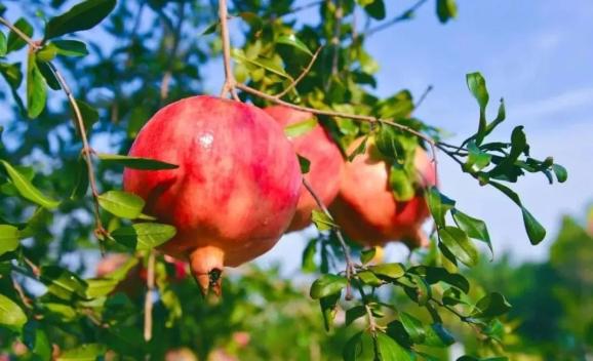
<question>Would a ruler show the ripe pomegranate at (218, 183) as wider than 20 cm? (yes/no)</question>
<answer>no</answer>
